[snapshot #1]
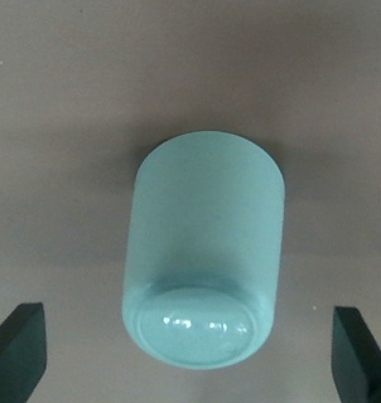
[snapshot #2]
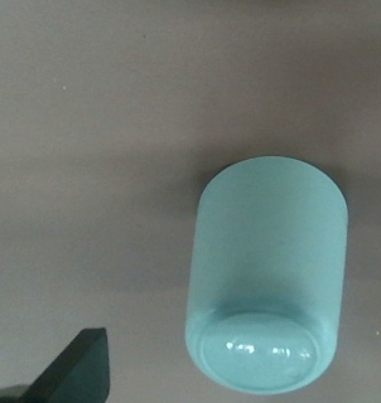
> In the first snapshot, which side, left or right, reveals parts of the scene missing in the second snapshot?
Right
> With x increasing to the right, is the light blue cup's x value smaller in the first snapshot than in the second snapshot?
Yes
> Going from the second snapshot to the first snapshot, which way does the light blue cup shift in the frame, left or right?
Left
